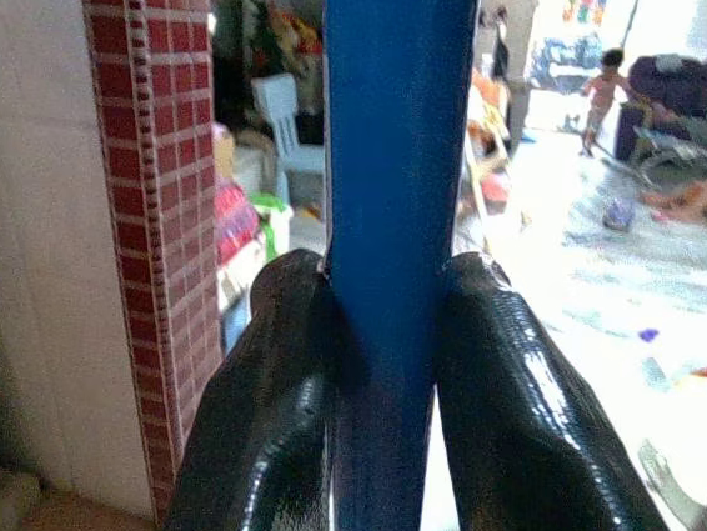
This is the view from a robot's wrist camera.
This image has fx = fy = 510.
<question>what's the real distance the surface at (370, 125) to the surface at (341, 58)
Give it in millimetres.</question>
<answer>10 millimeters</answer>
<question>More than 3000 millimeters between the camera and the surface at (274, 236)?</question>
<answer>no</answer>
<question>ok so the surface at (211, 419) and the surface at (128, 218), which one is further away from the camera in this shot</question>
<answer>the surface at (128, 218)</answer>
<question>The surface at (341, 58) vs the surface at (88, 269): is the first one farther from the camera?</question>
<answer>no</answer>
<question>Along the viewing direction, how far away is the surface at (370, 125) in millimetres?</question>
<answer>72 millimeters</answer>
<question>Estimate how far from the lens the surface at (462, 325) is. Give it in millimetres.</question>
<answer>80 millimeters</answer>
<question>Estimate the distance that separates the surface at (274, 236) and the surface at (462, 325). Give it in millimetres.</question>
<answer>1140 millimeters</answer>
